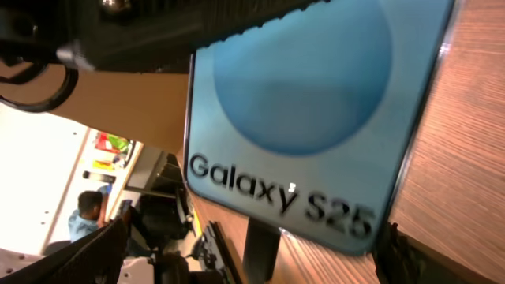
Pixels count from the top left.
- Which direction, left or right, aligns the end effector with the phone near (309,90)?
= right
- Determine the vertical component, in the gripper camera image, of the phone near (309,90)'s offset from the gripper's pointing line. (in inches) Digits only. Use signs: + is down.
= -2.2
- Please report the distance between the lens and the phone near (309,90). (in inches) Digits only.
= 2.7
